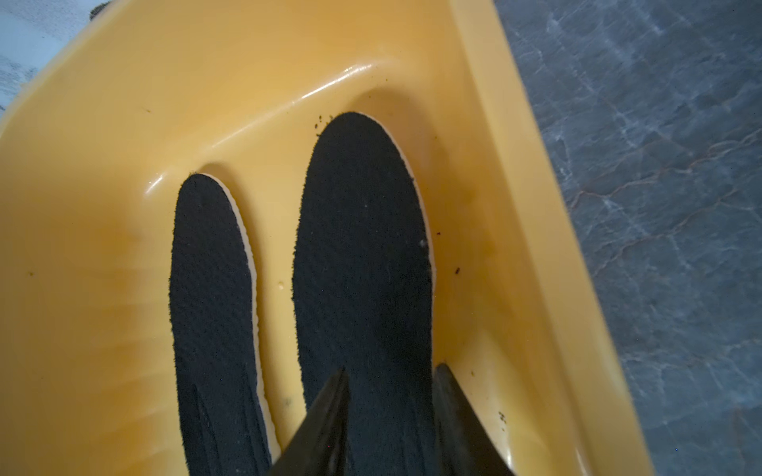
**What's the remaining forward stroke to the felt insole at (361, 255)?**
Around 3.4 cm

**To aim straight at the felt insole at (361, 255), how far up or down in the gripper's frame should the gripper travel?**
Up by 2.9 cm

**Which way is the felt insole at (361, 255) from the fingertips, left or right, and how far?**
Left by 1.1 cm

